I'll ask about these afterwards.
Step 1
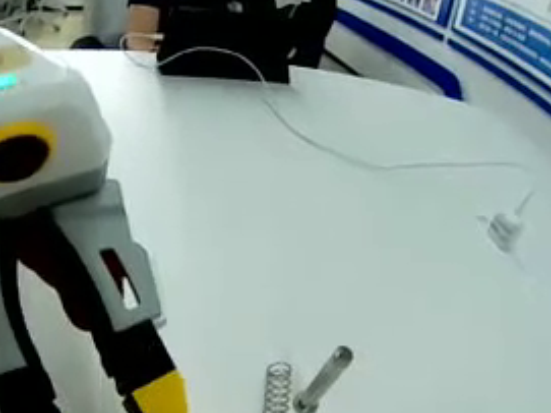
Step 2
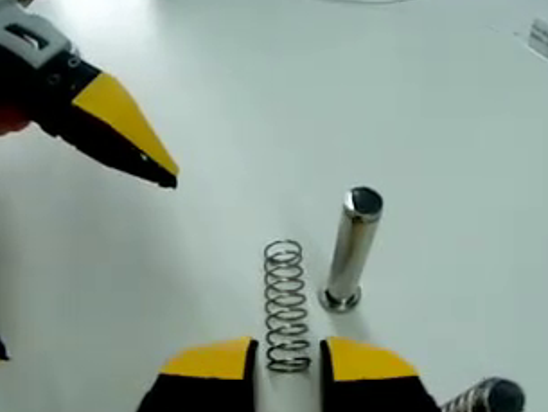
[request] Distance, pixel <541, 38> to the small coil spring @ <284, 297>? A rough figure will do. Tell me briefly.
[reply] 0.4 metres
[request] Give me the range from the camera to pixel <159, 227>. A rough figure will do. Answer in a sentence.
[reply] I'd estimate 0.2 metres.
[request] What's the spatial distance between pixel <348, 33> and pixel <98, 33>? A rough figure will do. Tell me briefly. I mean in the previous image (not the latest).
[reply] About 3.0 metres, straight-line.
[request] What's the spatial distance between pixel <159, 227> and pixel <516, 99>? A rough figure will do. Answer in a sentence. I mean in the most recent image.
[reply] They're about 0.3 metres apart.
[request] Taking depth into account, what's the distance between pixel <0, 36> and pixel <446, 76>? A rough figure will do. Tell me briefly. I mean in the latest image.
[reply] approx 0.3 metres
